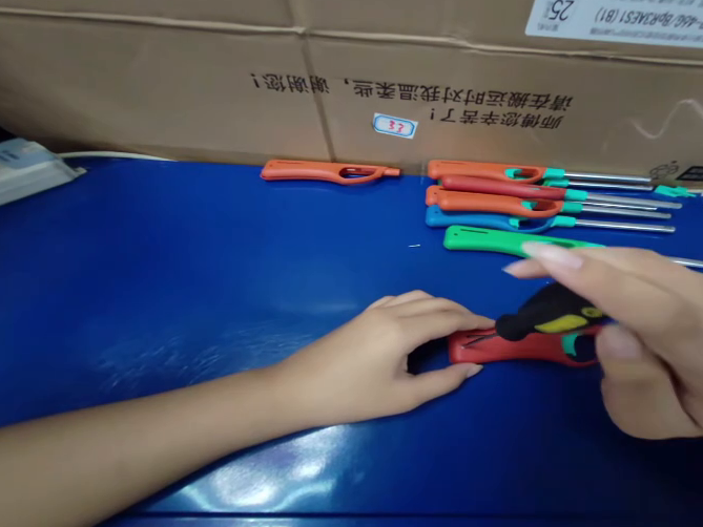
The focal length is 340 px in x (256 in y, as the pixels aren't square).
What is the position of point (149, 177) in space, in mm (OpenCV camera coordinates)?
(-218, -129, 435)

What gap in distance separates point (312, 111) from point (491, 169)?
19.6cm

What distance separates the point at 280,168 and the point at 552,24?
29.7cm

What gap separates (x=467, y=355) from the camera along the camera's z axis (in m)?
0.233

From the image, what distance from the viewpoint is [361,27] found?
0.253 metres

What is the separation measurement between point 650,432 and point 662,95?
34.9cm

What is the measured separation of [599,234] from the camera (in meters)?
0.310

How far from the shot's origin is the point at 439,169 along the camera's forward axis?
0.345 meters

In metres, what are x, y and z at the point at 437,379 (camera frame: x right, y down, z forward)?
(0.056, 0.099, 0.213)

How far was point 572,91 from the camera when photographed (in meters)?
0.255

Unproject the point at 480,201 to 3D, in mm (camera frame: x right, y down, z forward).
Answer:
(126, -81, 309)

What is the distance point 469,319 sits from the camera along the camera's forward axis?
0.705 ft

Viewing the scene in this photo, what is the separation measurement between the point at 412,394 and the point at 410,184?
28.8 centimetres

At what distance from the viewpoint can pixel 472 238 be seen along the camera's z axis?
30.5 cm

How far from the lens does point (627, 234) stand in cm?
31.0

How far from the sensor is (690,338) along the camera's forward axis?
0.256ft
